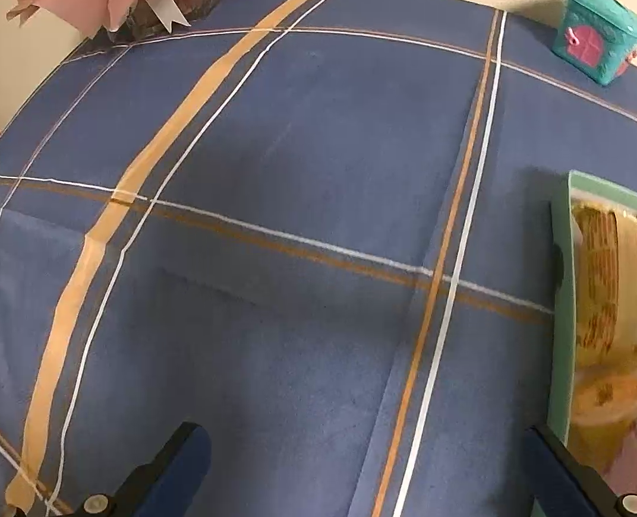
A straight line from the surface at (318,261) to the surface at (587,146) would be 0.221 m long.
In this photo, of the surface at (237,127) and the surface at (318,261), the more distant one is the surface at (237,127).
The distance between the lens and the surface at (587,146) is 0.216 m.
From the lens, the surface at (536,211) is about 0.196 m away.
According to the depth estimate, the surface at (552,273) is 0.177 m from the camera.
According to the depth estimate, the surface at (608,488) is 0.052 m from the camera.
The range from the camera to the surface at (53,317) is 0.209 m.
